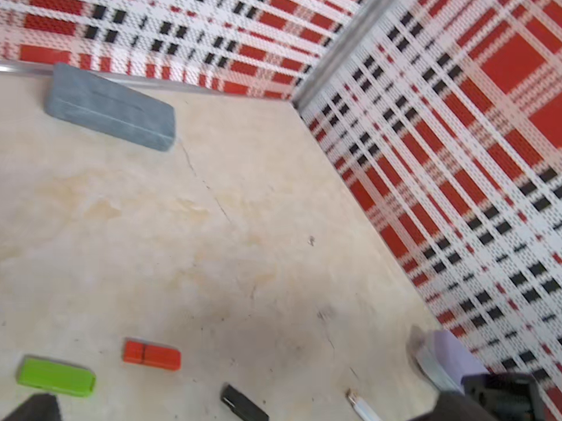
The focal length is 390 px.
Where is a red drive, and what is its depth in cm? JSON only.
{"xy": [151, 355], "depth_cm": 37.1}
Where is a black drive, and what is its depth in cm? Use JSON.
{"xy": [245, 409], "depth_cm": 39.1}
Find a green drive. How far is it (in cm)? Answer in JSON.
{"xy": [56, 376], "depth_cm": 31.6}
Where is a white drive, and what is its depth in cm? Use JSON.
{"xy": [363, 409], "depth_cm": 48.0}
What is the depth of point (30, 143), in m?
0.437
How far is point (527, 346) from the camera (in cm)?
68.1
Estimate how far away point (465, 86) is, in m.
0.712
